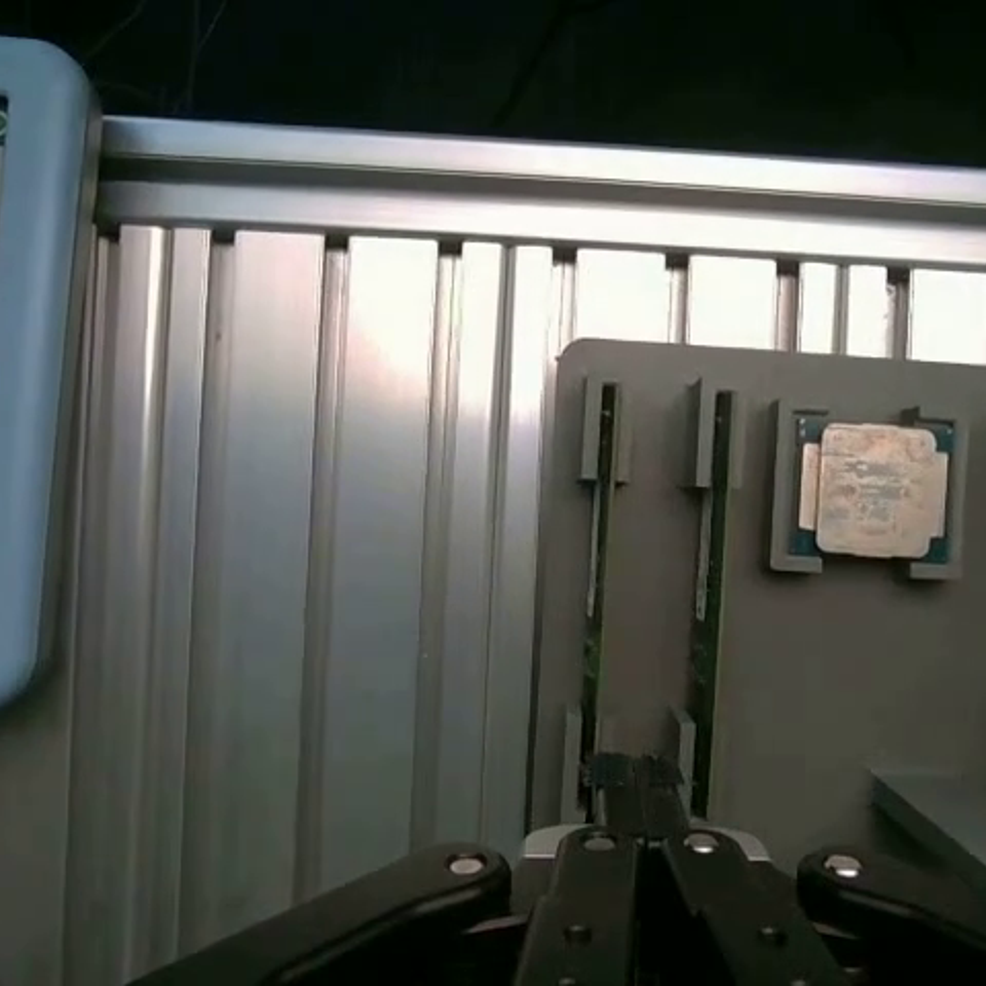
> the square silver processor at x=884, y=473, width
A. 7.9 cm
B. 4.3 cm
B.
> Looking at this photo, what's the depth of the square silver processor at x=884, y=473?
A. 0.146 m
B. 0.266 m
B.
